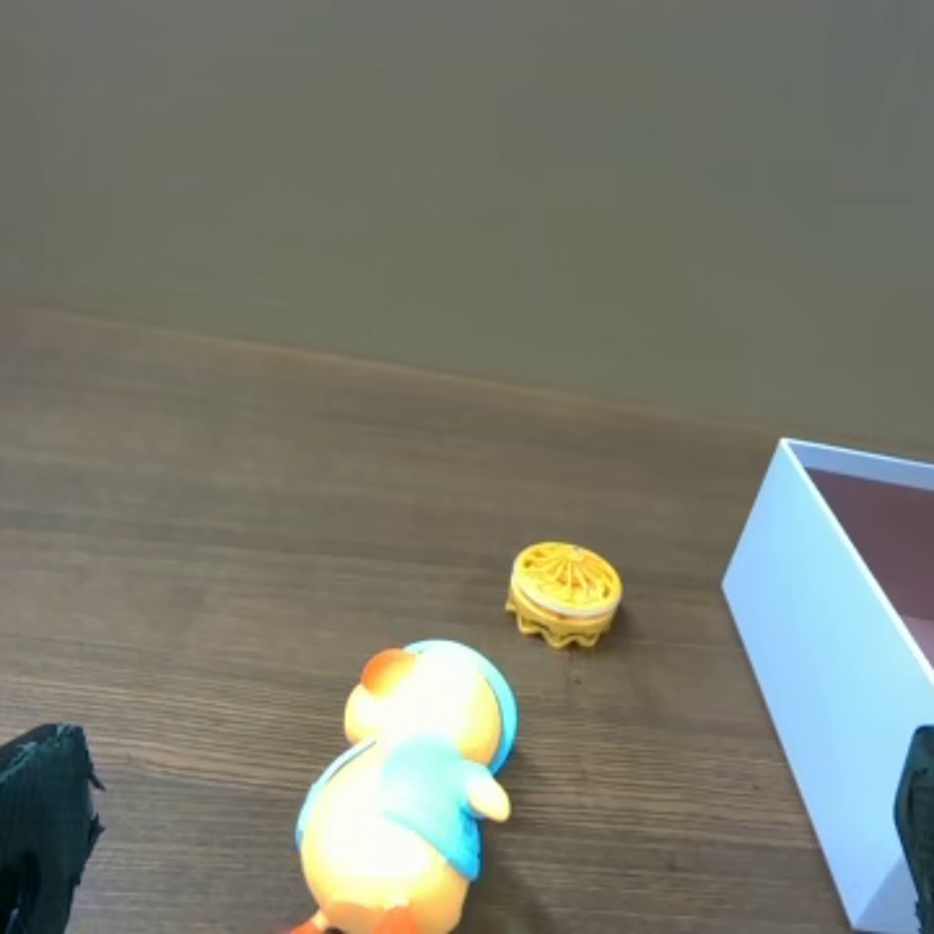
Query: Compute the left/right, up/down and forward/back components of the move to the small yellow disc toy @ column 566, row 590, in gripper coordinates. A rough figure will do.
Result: Right by 1 in; down by 6 in; forward by 10 in
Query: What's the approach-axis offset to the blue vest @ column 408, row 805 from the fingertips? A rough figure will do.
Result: 4 in
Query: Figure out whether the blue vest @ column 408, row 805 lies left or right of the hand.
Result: Left
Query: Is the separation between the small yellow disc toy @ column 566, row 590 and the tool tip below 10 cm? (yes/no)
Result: No
